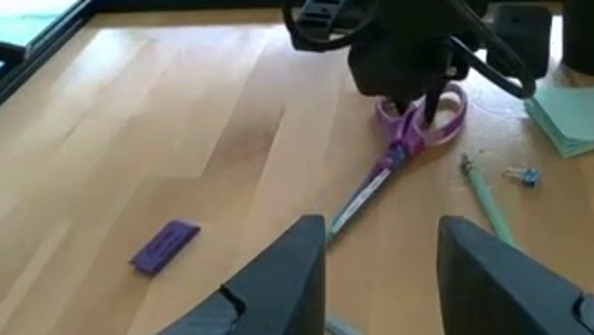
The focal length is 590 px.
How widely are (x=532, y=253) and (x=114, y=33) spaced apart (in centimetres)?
52.9

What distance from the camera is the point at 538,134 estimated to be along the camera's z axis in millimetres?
453

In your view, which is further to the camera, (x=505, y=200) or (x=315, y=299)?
(x=505, y=200)

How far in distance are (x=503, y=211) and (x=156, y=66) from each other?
38.2 cm

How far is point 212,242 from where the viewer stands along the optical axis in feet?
1.328

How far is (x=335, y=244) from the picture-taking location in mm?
389

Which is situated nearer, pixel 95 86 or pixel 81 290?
pixel 81 290

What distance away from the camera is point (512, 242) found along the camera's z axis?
0.368 metres

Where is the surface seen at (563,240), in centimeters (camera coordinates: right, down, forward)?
(16.8, 4.6, 36.7)

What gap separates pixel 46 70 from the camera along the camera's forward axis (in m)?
0.636

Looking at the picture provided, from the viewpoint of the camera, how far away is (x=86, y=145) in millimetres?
516

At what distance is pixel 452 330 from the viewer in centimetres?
9.8

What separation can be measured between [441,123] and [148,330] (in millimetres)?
271

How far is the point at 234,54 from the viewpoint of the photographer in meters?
0.616

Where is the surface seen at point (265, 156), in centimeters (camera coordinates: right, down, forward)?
(-2.4, -0.9, 47.2)

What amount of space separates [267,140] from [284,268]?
410mm

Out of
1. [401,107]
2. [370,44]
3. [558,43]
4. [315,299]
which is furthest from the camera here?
[558,43]

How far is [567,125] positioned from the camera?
43.6 cm

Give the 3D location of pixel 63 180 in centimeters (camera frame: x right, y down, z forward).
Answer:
(-18.5, 1.0, 47.9)

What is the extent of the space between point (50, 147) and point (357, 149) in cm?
26.6

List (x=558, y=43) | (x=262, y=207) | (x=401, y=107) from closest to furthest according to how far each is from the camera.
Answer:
(x=262, y=207) → (x=401, y=107) → (x=558, y=43)

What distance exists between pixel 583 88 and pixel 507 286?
0.463 m
